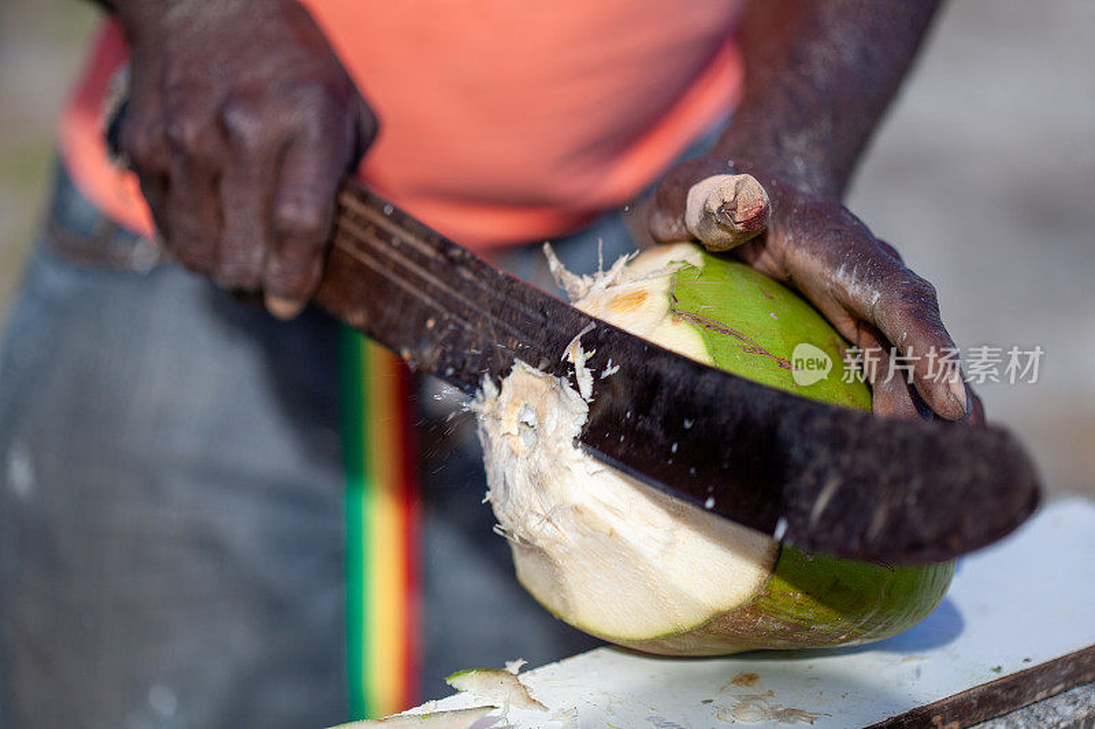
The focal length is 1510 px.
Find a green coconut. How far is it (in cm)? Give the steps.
Location: (657, 535)
Edge pixels: (559, 268), (780, 646)
Size in the image = √((780 - 559)² + (646 - 268)²) = 438 px
True size ≈ 20.3 cm
Depth = focal length × true size / size in the image = 1510 × 20.3 / 438 = 70.0 cm
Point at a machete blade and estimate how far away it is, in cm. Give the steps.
Location: (683, 408)
Edge pixels: (327, 266), (1001, 534)
Size in the image = √((1001 - 327)² + (534 - 266)²) = 725 px
True size ≈ 30.1 cm
Depth = focal length × true size / size in the image = 1510 × 30.1 / 725 = 62.7 cm
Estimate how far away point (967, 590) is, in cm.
82.7
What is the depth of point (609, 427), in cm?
66.7
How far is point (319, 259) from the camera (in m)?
0.814
